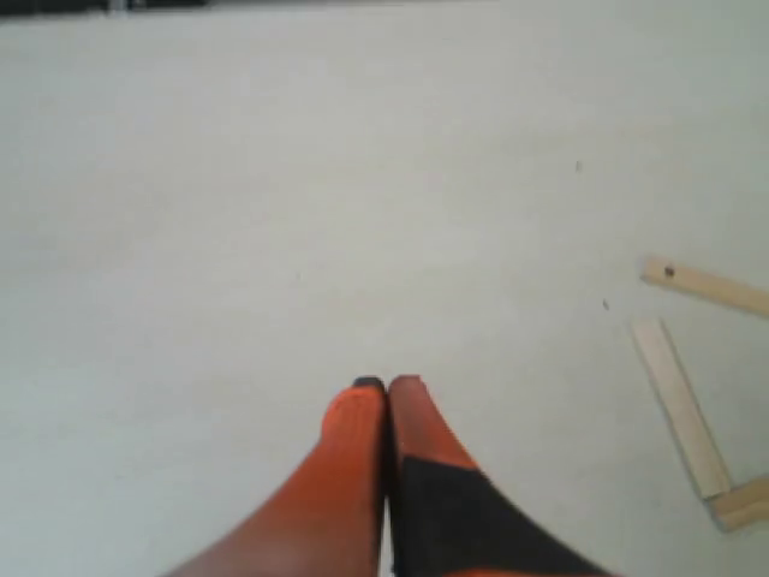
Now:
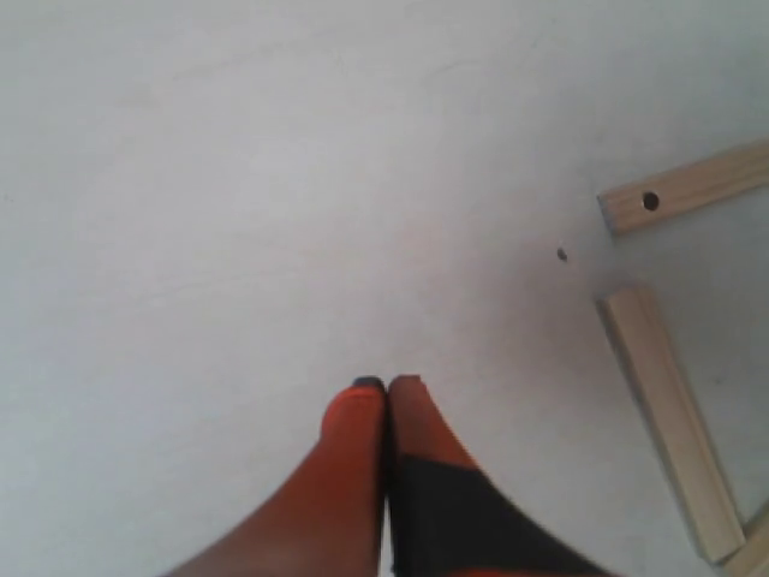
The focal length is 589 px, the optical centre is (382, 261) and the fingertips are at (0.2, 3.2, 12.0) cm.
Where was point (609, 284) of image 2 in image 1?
[638, 316]
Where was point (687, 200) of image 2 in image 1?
[695, 286]
